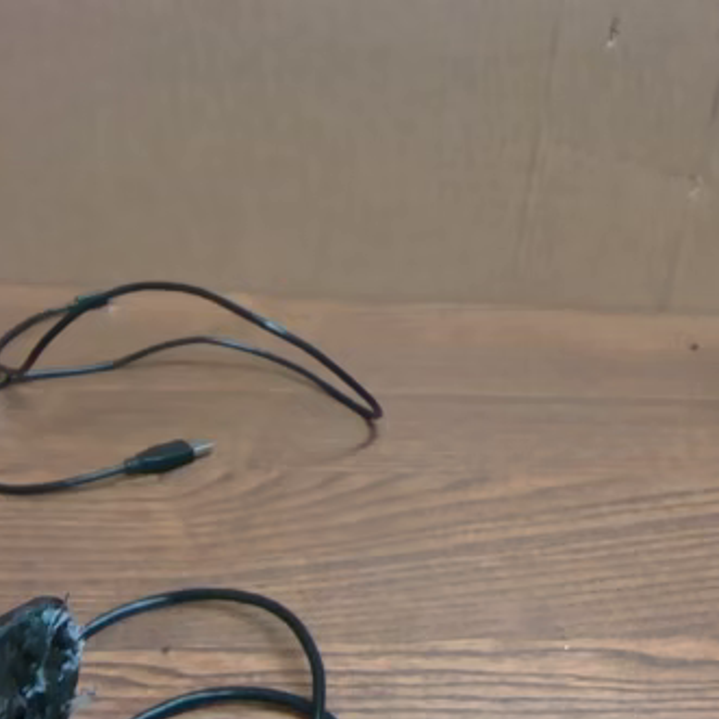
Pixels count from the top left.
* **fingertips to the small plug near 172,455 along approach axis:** 26.2 centimeters
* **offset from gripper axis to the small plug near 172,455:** Left: 14.0 centimeters; down: 13.0 centimeters
